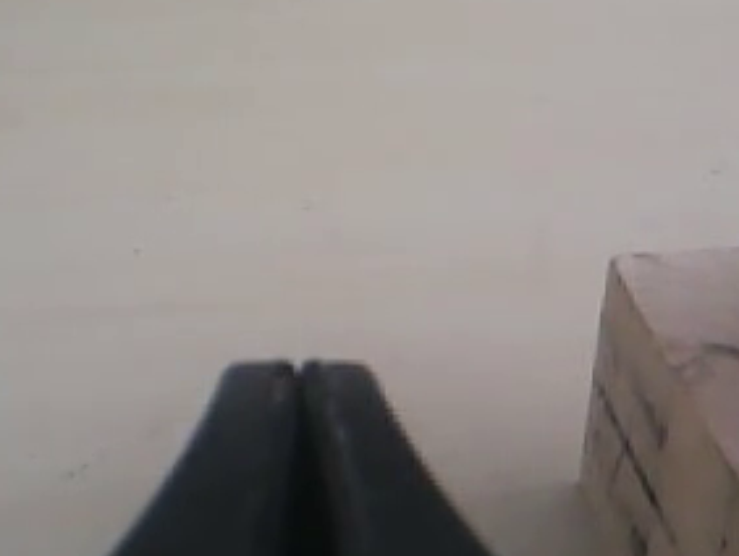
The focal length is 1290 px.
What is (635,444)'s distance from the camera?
325mm

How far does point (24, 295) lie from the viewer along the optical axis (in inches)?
17.50

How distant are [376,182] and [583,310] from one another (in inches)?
4.14

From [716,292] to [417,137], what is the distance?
0.228 metres

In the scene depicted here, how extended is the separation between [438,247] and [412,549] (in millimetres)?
383

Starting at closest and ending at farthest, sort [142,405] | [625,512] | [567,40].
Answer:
[625,512] → [142,405] → [567,40]

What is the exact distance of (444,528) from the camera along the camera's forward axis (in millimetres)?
90

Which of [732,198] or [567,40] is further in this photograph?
[567,40]

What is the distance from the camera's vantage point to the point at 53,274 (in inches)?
17.88

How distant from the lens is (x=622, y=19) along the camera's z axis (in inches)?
24.73

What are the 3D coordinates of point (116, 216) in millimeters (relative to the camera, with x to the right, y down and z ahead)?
(-96, -23, 485)

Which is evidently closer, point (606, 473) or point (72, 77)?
point (606, 473)

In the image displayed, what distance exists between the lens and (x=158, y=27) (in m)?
0.615

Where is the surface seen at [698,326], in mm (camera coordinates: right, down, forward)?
(77, 11, 311)

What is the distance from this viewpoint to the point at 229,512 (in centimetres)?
9.0

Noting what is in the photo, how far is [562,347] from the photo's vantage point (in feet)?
1.398

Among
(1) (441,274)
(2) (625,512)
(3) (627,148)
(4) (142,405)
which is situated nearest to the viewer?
(2) (625,512)

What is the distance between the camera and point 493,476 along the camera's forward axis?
0.380 metres

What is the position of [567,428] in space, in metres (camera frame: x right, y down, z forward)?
(0.058, 0.044, 0.398)

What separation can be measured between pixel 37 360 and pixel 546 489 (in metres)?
0.164

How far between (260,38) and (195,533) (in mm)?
539

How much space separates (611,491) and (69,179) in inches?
10.12

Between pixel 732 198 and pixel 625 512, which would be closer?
pixel 625 512
